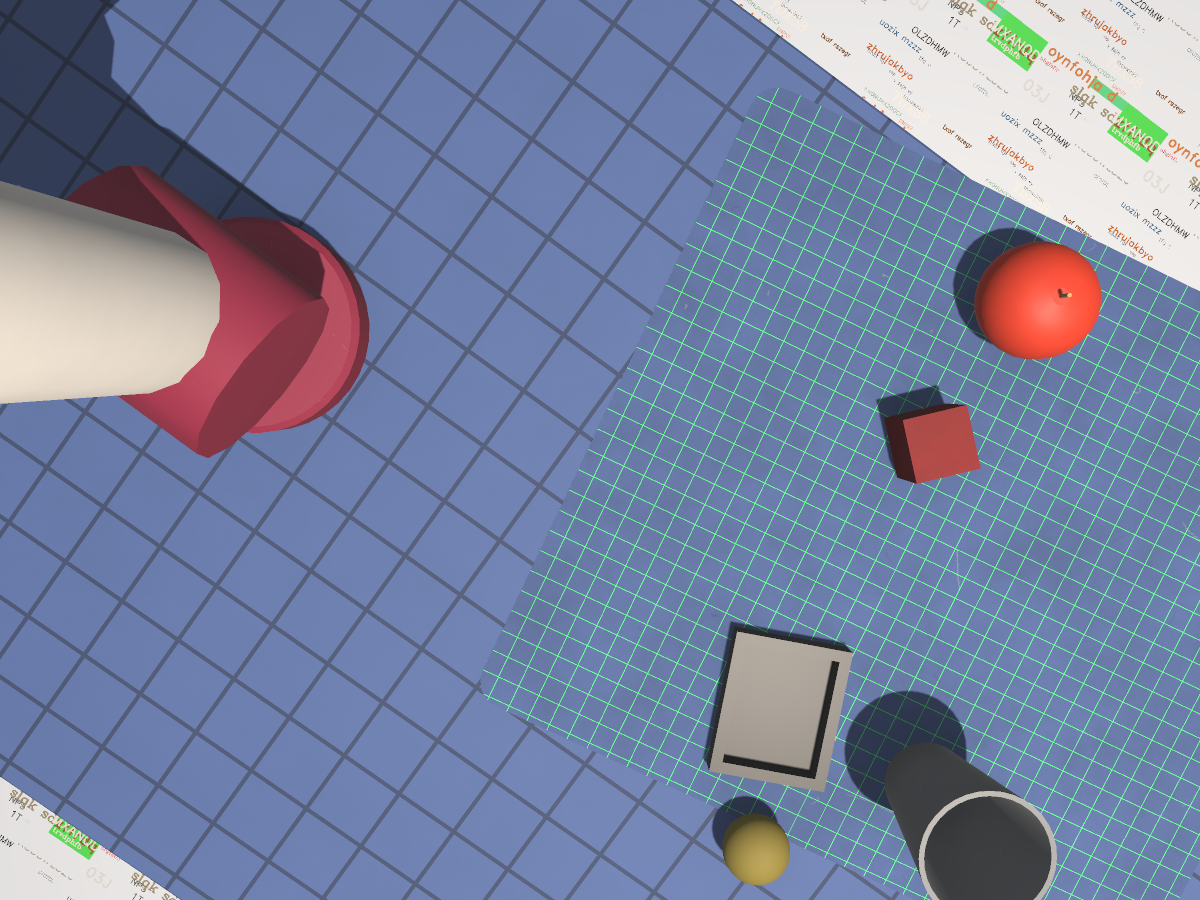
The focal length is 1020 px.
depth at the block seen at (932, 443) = 24 inches
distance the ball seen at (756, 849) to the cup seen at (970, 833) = 5 inches
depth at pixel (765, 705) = 26 inches
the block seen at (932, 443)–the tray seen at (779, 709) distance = 8 inches
